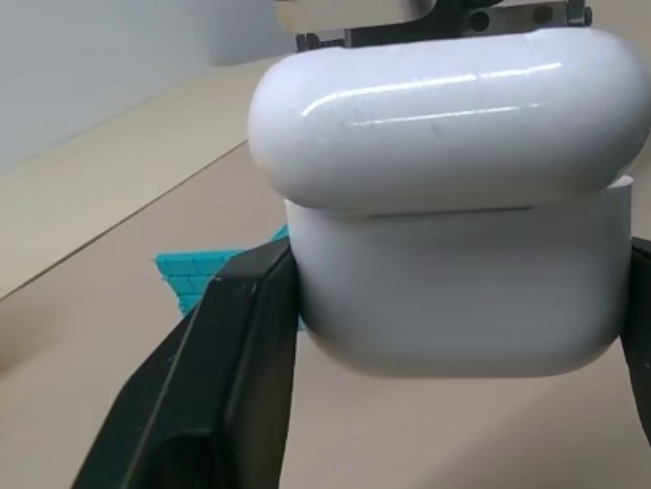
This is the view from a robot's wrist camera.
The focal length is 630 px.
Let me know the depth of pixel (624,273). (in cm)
Roughly 8.1 cm from the viewpoint.
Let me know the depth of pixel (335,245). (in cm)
Roughly 8.4 cm from the viewpoint.
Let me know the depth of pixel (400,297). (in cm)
Roughly 8.4 cm from the viewpoint.
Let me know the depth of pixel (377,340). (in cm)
Roughly 8.8 cm from the viewpoint.
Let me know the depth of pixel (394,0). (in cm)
Roughly 12.7 cm from the viewpoint.
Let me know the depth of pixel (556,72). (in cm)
Roughly 6.7 cm from the viewpoint.
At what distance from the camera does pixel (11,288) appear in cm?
Roughly 37.9 cm.
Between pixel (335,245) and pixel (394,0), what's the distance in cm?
Around 6.7 cm.
